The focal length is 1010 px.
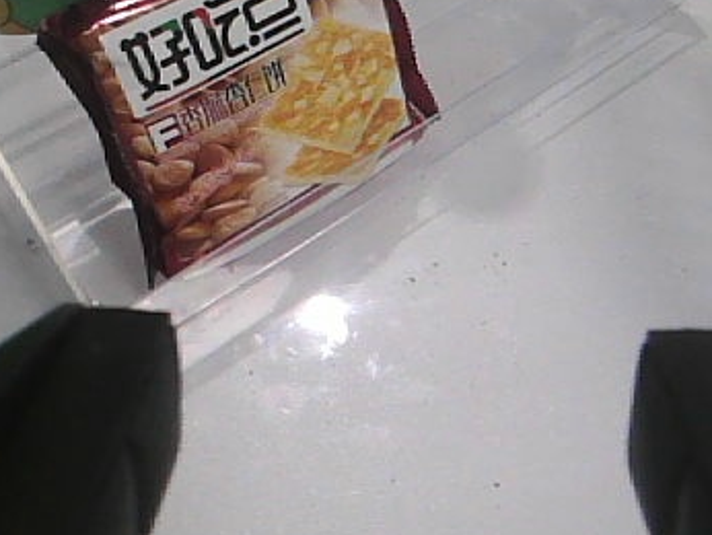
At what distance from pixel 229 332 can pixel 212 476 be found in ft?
0.196

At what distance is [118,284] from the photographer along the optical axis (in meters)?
0.435

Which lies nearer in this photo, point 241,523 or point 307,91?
point 241,523

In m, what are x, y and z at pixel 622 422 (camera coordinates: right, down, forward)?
(0.103, 0.059, 0.393)

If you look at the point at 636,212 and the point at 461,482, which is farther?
the point at 636,212

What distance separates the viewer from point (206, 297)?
16.87 inches

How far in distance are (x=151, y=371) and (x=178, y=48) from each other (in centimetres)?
27.5

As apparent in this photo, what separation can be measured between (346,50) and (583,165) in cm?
13.2

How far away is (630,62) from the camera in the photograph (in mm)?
501

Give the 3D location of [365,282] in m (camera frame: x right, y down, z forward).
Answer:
(0.004, 0.006, 0.432)

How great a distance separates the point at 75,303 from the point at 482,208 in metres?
0.179

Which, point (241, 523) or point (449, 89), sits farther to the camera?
point (449, 89)

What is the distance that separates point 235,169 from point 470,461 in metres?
0.144

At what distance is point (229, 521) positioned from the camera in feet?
1.240

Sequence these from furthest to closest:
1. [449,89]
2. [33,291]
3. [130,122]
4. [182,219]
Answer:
[449,89], [33,291], [182,219], [130,122]

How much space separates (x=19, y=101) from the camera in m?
0.501

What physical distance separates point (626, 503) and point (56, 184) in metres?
0.282

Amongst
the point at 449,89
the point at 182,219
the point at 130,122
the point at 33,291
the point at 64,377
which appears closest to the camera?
the point at 64,377

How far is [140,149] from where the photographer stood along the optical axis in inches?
14.71

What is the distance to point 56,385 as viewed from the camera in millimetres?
100

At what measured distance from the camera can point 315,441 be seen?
39.3 centimetres

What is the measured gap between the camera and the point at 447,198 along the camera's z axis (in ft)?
1.497

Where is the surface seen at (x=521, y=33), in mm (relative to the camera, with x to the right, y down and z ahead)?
(87, -122, 516)
